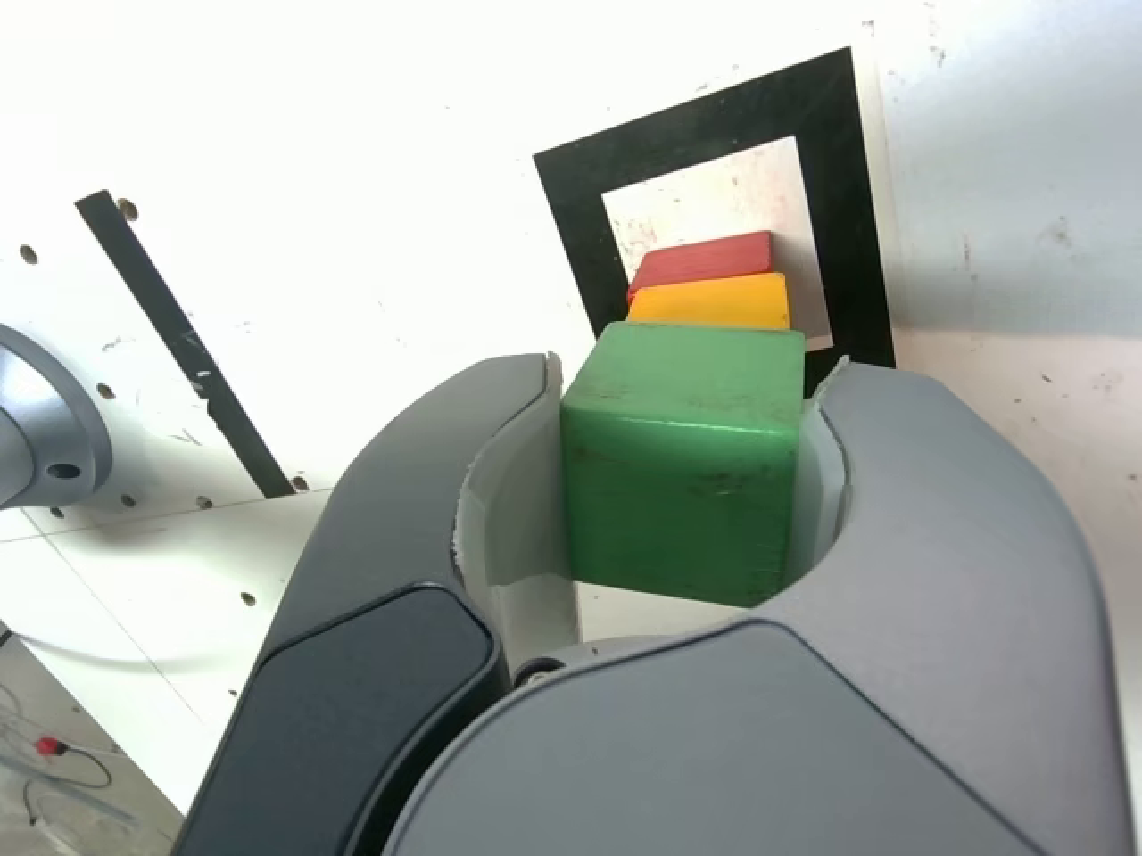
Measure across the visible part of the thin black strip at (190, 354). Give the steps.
Actual size ~ 14.9 cm
Opposite edges: (90, 197), (280, 495)
Size in pixels = sqrt((280 - 90)**2 + (495 - 197)**2) = 353 px
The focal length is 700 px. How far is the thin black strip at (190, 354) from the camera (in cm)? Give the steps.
Depth = focal length * actual size / size in pixels = 700 * 14.9 / 353 = 29.5 cm
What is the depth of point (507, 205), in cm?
23.7
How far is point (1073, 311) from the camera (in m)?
0.211
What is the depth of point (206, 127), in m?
0.249
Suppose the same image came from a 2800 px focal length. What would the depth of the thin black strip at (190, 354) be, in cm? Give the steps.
Depth = focal length * actual size / size in pixels = 2800 * 14.9 / 353 = 118.2 cm
